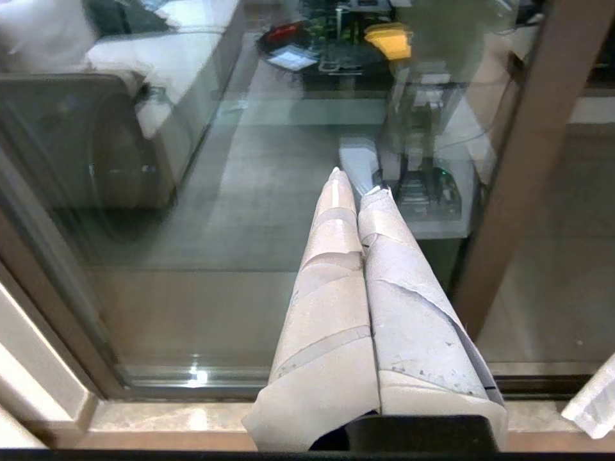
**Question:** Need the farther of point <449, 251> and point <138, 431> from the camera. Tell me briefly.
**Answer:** Looks like point <138, 431>.

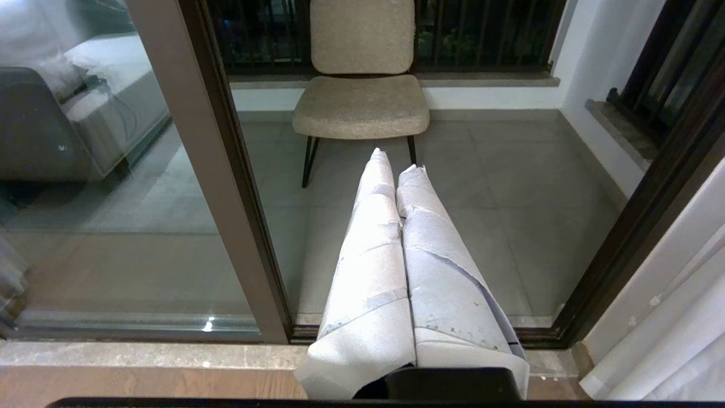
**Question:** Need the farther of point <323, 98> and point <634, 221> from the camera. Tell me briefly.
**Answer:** Looks like point <323, 98>.

